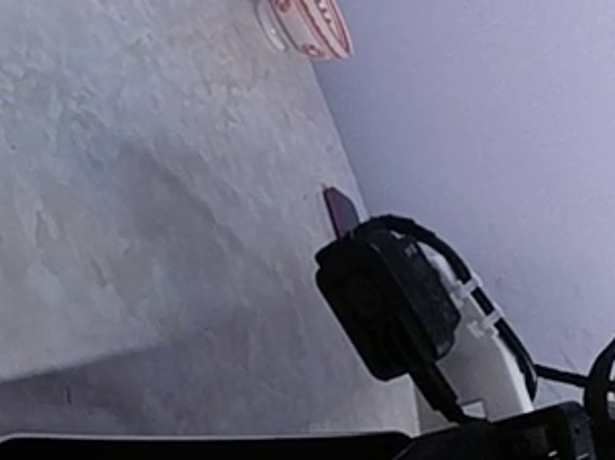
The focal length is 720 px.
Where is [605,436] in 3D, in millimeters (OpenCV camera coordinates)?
(120, 79, 260)

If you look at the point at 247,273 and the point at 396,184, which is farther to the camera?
the point at 396,184

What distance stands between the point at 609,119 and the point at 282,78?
0.381 m

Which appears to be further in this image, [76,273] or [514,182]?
[514,182]

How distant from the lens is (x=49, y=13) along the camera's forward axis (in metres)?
0.289

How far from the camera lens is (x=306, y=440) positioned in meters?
0.209

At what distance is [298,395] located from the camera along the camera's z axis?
39.4cm

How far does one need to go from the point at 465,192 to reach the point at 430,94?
0.389 ft

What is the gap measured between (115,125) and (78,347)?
118 mm

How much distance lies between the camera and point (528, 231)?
0.772m

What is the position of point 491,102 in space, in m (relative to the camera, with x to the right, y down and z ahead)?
(0.210, -0.142, 0.791)

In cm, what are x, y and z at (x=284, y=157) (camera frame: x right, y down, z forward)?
(-1.7, -5.4, 53.7)

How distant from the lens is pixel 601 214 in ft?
2.449

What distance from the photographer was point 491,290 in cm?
78.1

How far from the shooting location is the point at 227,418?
12.09 inches

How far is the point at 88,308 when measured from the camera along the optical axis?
0.791ft

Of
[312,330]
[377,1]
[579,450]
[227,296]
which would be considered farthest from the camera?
[377,1]

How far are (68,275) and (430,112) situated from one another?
0.636m

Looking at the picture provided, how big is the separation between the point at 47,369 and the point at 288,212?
0.982 feet

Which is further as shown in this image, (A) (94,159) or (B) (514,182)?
(B) (514,182)

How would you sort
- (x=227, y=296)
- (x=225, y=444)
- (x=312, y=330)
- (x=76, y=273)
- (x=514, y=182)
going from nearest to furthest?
1. (x=225, y=444)
2. (x=76, y=273)
3. (x=227, y=296)
4. (x=312, y=330)
5. (x=514, y=182)

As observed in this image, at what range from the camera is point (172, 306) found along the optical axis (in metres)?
0.298

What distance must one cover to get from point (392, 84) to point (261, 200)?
1.394ft
